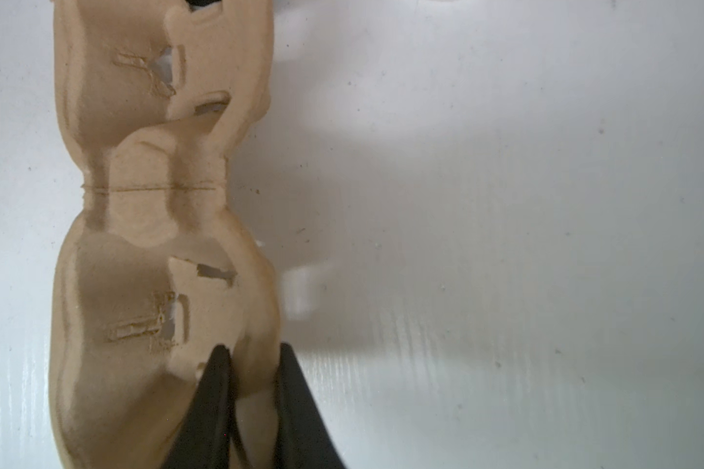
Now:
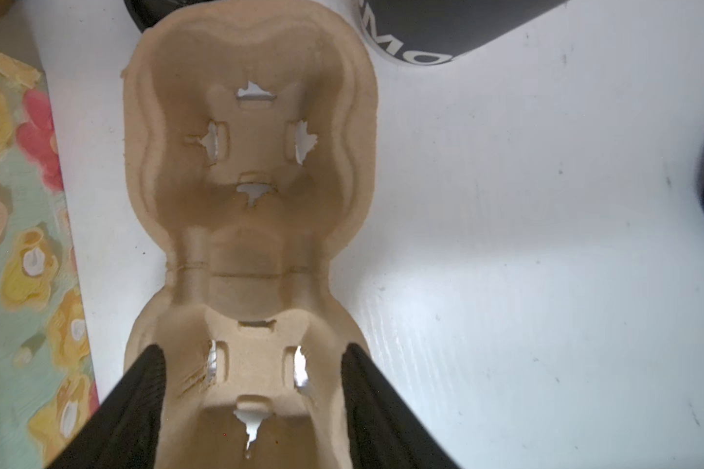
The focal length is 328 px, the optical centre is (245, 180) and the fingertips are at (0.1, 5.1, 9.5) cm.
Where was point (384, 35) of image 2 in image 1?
out of view
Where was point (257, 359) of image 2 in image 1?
[214, 316]
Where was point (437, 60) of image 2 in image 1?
out of view
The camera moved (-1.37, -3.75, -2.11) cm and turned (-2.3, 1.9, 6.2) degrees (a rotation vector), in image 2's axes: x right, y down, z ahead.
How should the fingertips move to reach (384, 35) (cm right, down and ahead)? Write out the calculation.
In image 1: out of view, so can't triangulate
Depth by eye ≈ 14.8 cm
Right of the camera ≈ 6.3 cm
Down from the camera ≈ -6.1 cm
From the fingertips = (right, down, depth) - fingertips = (6.3, -6.1, 14.8) - (0.1, 5.1, 9.5) = (6.2, -11.2, 5.3) cm
Would the fingertips close on that exact spot? no
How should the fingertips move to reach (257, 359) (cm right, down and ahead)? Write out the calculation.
In image 1: (214, 316)
Lens distortion: small
Corrected for the turn = (214, 316) rotated by (2.3, -1.9, -6.2) degrees = (218, 304)
Parallax in y = 304 - 359 = -55 px
Pixels from centre = 304 - 180 = 124 px
Depth = (focal length · move down - pixels from centre · move ahead) / parallax = (328 · (-3.75) - 124 · (-2.11)) / (-55) = (-1230 - (-261.64)) / (-55) = -968.36 / (-55) = 17.6 cm
Right of the camera ≈ 0.6 cm
Down from the camera ≈ 9.0 cm
From the fingertips = (right, down, depth) - fingertips = (0.6, 9.0, 17.6) - (0.1, 5.1, 9.5) = (0.5, 3.9, 8.1) cm
Would the fingertips close on that exact spot? no
